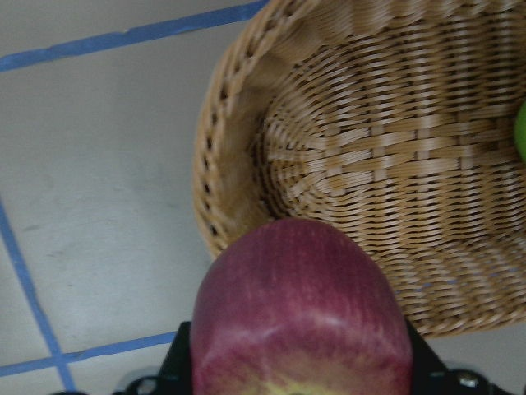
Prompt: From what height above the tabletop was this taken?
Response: 287 millimetres

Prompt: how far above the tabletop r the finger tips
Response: 149 millimetres

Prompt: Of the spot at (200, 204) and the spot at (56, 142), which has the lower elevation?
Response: the spot at (56, 142)

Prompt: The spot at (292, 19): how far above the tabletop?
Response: 68 millimetres

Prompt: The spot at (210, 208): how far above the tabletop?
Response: 70 millimetres

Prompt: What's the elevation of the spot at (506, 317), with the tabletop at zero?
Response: 67 millimetres

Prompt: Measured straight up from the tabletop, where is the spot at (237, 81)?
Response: 70 millimetres

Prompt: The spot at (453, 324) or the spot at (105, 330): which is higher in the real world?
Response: the spot at (453, 324)

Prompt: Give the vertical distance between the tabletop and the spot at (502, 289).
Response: 50 millimetres

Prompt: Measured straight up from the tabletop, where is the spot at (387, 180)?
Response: 15 millimetres

